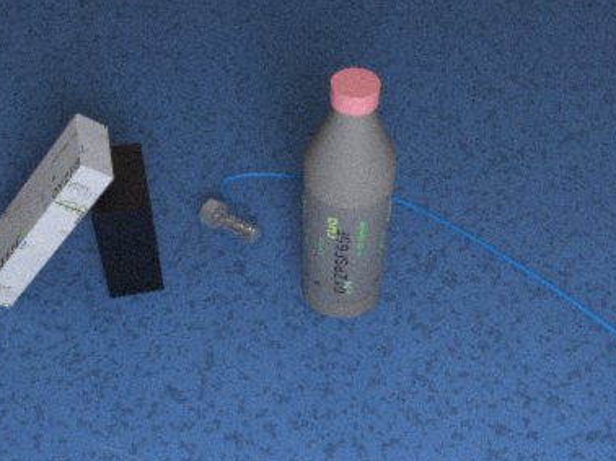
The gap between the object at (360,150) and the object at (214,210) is 5 cm.
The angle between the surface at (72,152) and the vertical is 42 deg.
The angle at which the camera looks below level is 46 deg.
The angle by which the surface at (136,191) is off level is 0 deg.
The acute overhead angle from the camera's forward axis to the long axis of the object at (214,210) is 57 deg.
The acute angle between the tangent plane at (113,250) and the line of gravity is 0 deg.
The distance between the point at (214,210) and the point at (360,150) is 19 cm.
